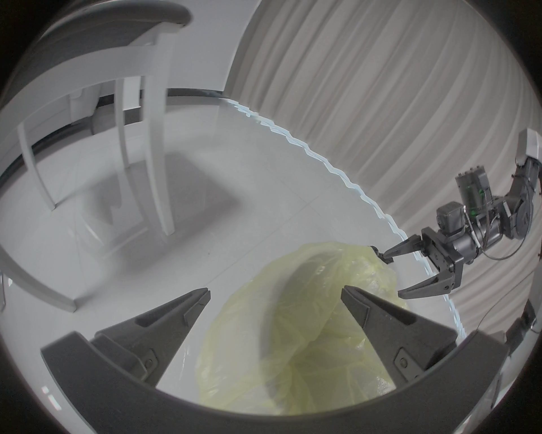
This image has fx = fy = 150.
What's the z-distance of pixel (358, 239) from the camera? Measure in meters. Roughly is fine.
Answer: 0.67 meters, roughly.
Pixel (199, 171) and pixel (261, 167): which one is nearer to the camera?
Answer: Pixel (199, 171), by the look of it.
How long would a straight line from pixel (199, 171) to pixel (353, 165) be? Measure in meters. Roughly is fine.
Answer: Best guess: 1.13 meters.
pixel (270, 213) or pixel (203, 127) nearer to camera
Answer: Pixel (270, 213) is nearer.
Work out how far pixel (261, 167) is from pixel (162, 184). Measure in meters. Roughly is fine.
Answer: Around 0.55 meters.
Roughly how much farther back than pixel (162, 184) is pixel (353, 165)? Measure in meters. Roughly is fine.
Answer: Pixel (353, 165) sits 0.83 meters further back.
Please estimate how far pixel (358, 239) lies from pixel (203, 127). Measure in meters. Roughly is fine.
Answer: About 1.13 meters apart.
